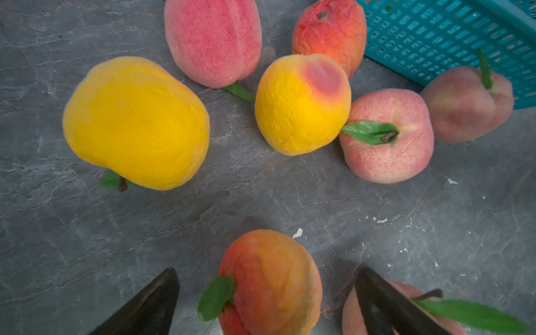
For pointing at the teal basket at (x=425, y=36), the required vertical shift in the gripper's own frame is up.
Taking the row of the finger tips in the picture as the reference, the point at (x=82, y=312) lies below it.
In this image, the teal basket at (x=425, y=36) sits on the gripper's right.
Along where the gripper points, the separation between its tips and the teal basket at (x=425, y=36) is 17.0 cm.
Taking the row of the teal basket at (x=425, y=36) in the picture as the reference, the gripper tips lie below it.
